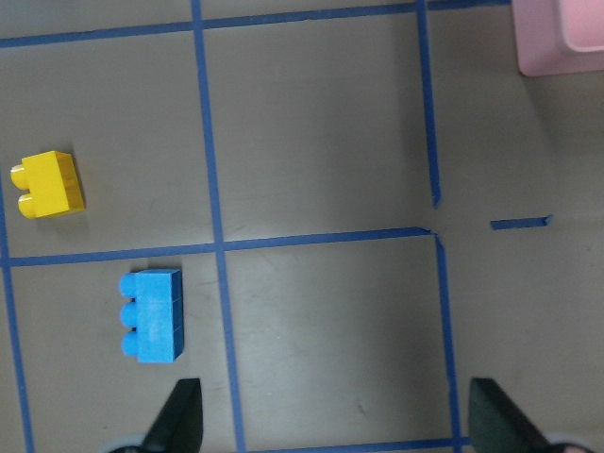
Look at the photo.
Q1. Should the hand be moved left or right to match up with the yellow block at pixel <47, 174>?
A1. Left.

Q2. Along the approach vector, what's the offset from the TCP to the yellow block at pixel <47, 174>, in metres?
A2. Around 0.297 metres.

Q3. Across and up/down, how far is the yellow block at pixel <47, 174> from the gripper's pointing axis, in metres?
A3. Left by 0.278 metres, up by 0.080 metres.

